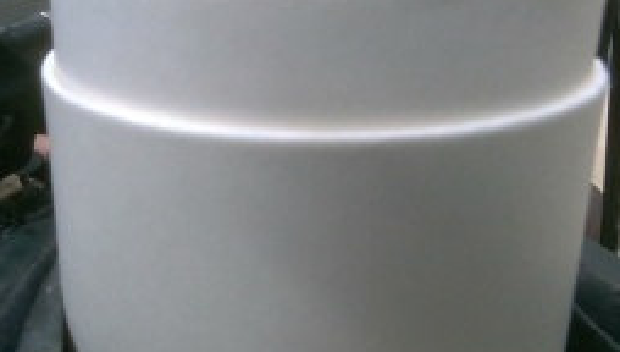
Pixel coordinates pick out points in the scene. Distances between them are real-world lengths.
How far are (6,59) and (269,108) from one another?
93mm

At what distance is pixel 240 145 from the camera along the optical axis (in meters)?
0.039

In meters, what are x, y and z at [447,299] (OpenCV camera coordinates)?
(0.011, 0.010, 0.045)

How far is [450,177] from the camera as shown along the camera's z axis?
4.2 cm

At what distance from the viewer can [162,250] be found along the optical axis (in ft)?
0.141

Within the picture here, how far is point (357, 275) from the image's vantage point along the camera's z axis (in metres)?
0.043

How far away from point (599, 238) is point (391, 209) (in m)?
0.270

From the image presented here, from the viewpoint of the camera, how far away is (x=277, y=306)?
43mm

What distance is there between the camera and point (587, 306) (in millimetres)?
67

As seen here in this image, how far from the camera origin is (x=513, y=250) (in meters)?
0.047

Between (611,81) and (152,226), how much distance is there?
22.7 cm

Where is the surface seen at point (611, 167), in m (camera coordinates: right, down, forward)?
(0.122, -0.003, 0.236)

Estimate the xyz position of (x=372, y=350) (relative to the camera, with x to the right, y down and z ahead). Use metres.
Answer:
(0.005, 0.015, 0.045)

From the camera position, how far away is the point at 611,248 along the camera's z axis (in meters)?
0.248

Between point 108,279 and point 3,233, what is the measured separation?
0.079 metres

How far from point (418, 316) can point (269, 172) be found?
0.69 inches

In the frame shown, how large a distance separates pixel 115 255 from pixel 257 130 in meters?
0.018

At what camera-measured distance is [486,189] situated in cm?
4.3
